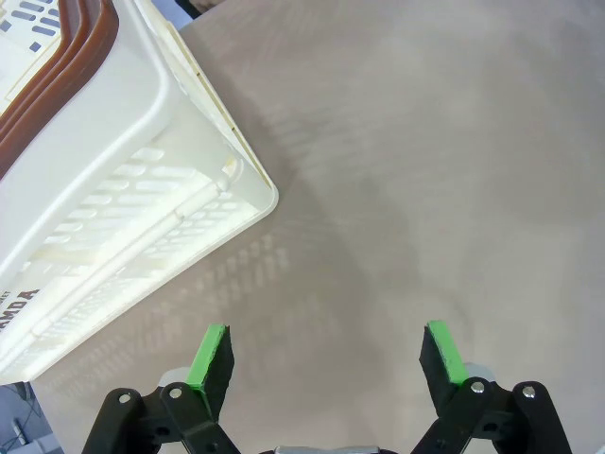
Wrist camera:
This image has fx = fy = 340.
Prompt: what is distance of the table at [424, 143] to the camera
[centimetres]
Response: Roughly 25.0 centimetres from the viewpoint.

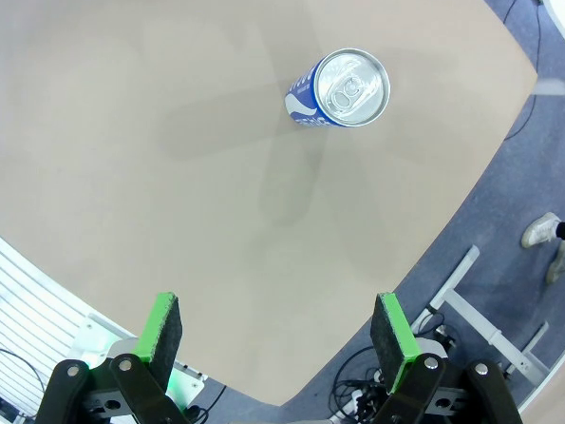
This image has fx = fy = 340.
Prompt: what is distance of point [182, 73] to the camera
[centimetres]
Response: Roughly 31.4 centimetres from the viewpoint.

